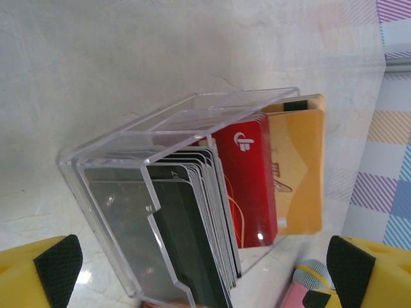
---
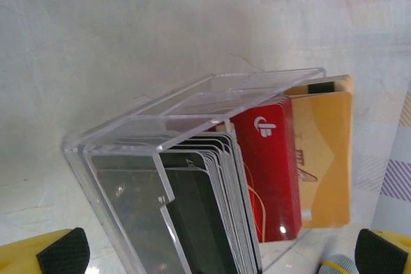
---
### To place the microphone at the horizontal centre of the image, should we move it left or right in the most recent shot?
Left

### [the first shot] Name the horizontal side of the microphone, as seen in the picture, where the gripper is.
Left

